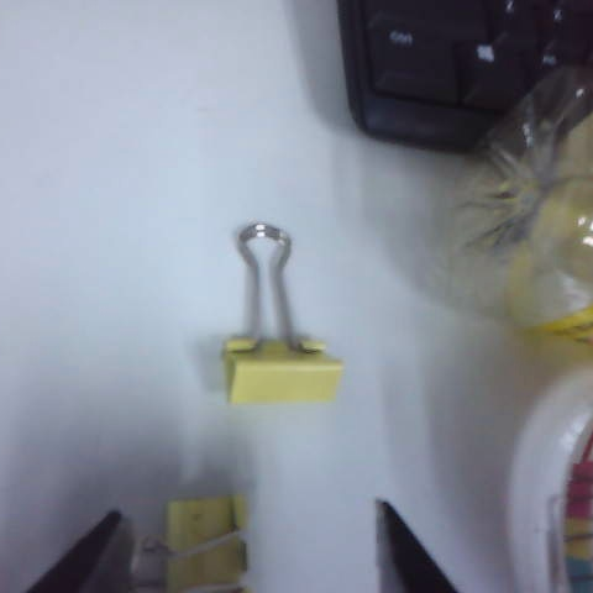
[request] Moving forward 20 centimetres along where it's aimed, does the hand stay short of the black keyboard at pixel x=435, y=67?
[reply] No
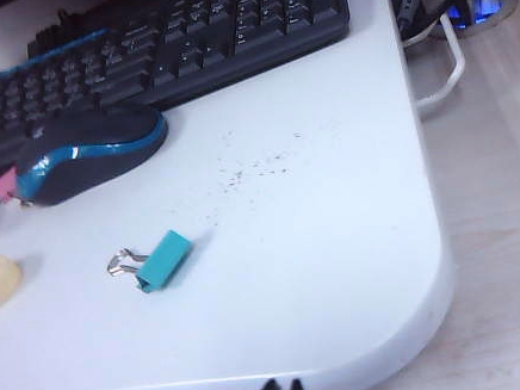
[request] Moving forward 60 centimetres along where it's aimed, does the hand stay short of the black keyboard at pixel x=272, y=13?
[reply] No
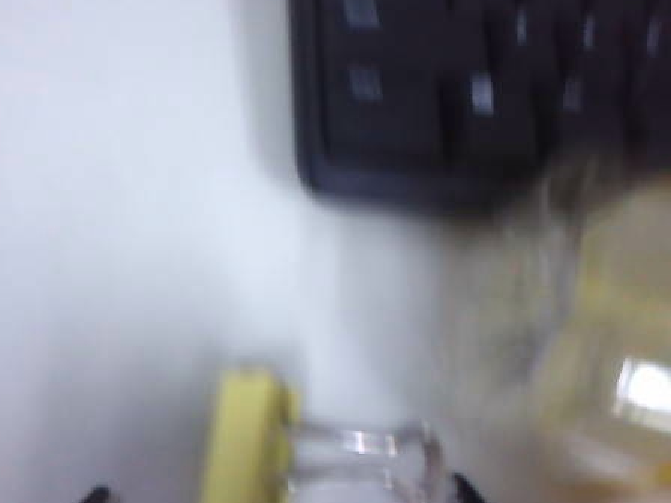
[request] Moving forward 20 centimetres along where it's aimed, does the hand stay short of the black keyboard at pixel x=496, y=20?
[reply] No
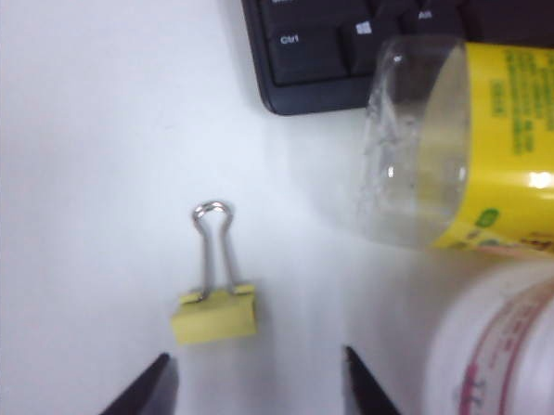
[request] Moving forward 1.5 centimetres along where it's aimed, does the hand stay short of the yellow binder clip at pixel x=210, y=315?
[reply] Yes
